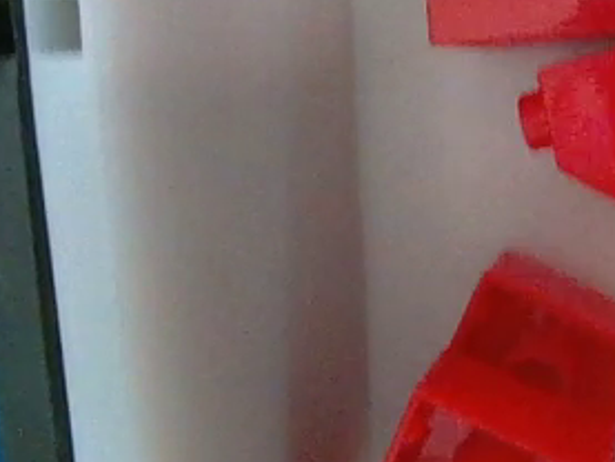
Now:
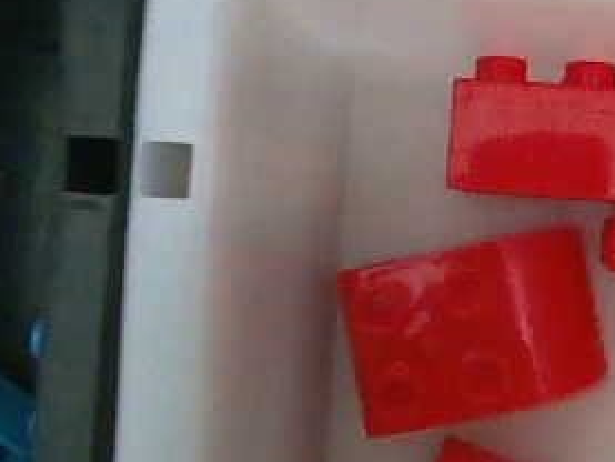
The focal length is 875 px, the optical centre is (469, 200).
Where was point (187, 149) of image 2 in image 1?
out of view
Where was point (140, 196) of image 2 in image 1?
[38, 54]
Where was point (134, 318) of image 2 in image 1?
[52, 186]
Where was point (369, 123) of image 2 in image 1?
out of view
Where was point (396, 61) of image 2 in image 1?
out of view
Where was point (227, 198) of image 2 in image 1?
[134, 49]
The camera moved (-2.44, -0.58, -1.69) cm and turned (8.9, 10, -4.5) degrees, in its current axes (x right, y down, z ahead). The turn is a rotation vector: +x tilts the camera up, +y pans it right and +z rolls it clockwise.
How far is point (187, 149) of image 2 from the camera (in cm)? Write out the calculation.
In image 1: out of view, so can't triangulate
Estimated depth ≈ 10.9 cm
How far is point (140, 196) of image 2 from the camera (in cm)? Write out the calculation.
In image 1: (38, 54)
Lens distortion: small
Corrected for the turn = (38, 54) rotated by (-8.9, -10, 4.5) degrees = (-153, 141)
Parallax in x = -153 - 140 = -293 px
Pixels from centre = -153 - 469 = -622 px
Depth = (focal length * move right - pixels from centre * move ahead) / parallax = (875 * (-2.44) - (-622) * (-1.69)) / (-293) = (-2135 - 1051.18) / (-293) = -3186.18 / (-293) = 10.9 cm
